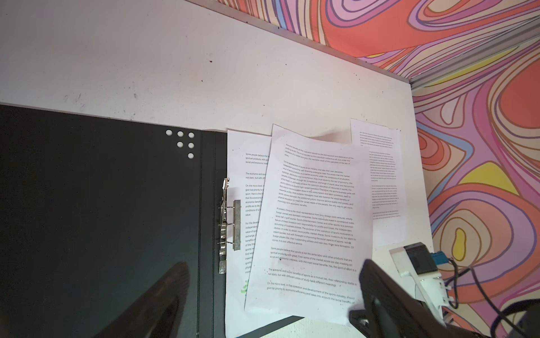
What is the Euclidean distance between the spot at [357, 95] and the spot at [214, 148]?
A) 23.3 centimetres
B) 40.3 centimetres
B) 40.3 centimetres

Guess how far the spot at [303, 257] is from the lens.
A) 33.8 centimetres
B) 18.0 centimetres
A) 33.8 centimetres

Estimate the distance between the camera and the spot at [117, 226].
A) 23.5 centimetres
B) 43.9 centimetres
A) 23.5 centimetres

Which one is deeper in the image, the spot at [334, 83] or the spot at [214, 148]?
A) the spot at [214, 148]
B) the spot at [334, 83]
B) the spot at [334, 83]

